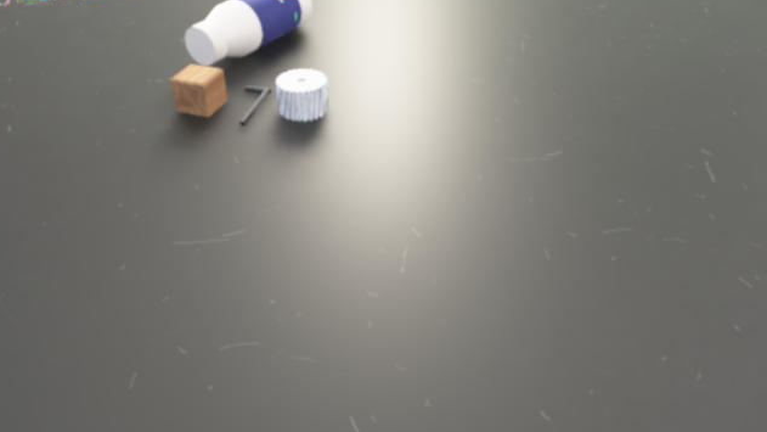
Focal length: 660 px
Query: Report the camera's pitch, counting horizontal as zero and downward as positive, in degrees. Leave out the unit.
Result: 38
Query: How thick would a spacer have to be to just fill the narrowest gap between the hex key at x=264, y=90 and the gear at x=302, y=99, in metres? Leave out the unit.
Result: 0.013
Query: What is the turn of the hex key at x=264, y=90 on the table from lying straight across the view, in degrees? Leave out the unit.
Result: 79
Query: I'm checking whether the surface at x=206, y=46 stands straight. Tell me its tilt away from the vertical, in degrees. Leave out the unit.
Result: 0
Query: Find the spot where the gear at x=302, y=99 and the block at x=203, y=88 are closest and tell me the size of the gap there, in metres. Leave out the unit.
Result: 0.038
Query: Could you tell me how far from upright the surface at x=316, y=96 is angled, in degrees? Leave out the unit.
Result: 1
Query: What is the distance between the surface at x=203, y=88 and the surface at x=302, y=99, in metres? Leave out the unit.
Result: 0.065
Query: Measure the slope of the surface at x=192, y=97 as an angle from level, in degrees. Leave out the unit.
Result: 90
